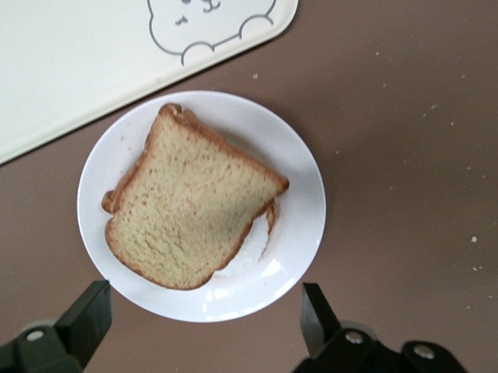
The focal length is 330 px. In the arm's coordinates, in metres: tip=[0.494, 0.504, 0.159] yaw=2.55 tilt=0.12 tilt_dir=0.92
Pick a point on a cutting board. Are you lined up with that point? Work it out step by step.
Cutting board: at (62, 46)
Going straight down, the gripper lands at: (216, 214)
Error right in the picture: about -0.134 m
Error up in the picture: about 0.139 m
Picture right, in the arm's axes = (cos(yaw), sin(yaw)) = (cos(2.55), sin(2.55)) = (-0.830, 0.558)
Picture up, in the arm's axes = (-sin(yaw), cos(yaw)) = (-0.558, -0.830)
Move = error right * picture right + error up * picture up = -0.134 * (-0.830, 0.558) + 0.139 * (-0.558, -0.830) = (0.034, -0.190) m
Goal = tip + move = (0.494, 0.504) + (0.034, -0.190) = (0.528, 0.314) m
Length of the move = sqrt(0.034^2 + (-0.190)^2) = 0.193 m
Lined up (within 0.02 m)? 0.193 >= 0.02, so no
